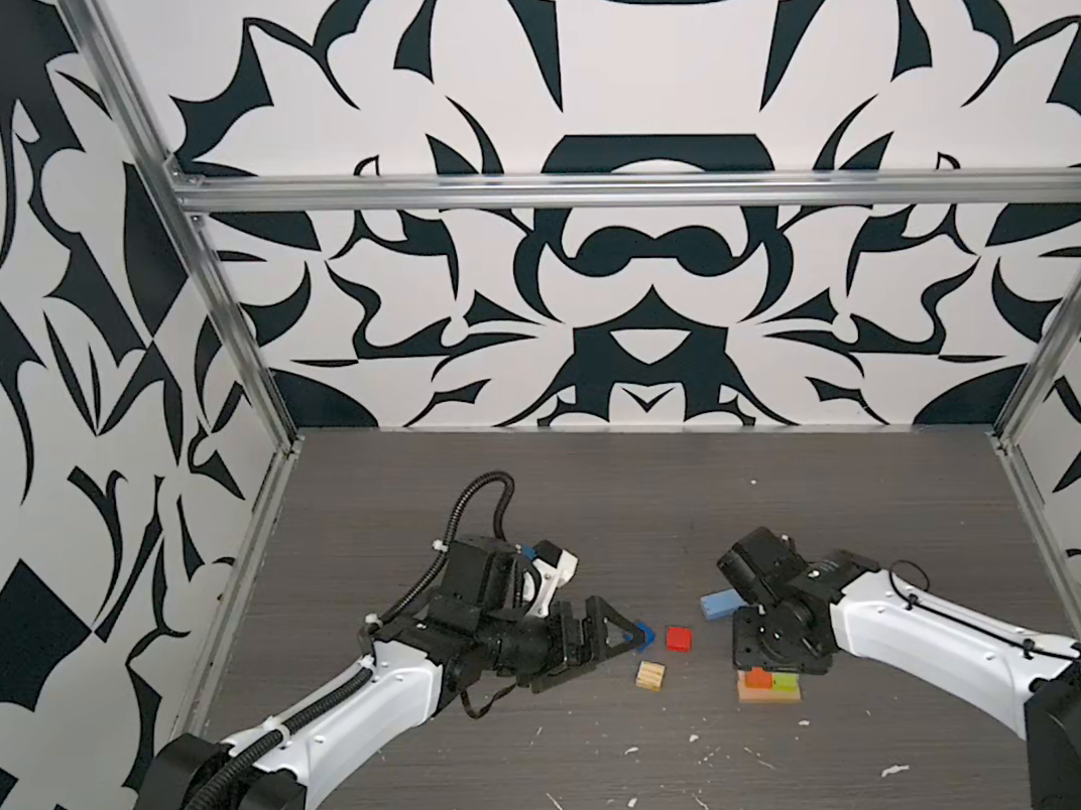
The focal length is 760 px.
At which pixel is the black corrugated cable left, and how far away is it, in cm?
(356, 672), 57.1 cm
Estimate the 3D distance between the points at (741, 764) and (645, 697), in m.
0.138
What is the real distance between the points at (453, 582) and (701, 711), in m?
0.393
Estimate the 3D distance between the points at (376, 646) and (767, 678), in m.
0.504
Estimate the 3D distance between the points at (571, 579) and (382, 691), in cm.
29.2
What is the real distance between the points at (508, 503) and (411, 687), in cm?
23.8
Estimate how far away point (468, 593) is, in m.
0.692
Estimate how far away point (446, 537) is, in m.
0.701
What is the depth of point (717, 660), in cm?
96.7
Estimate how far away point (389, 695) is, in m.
0.569
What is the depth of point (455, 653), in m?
0.640
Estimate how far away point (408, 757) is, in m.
0.896
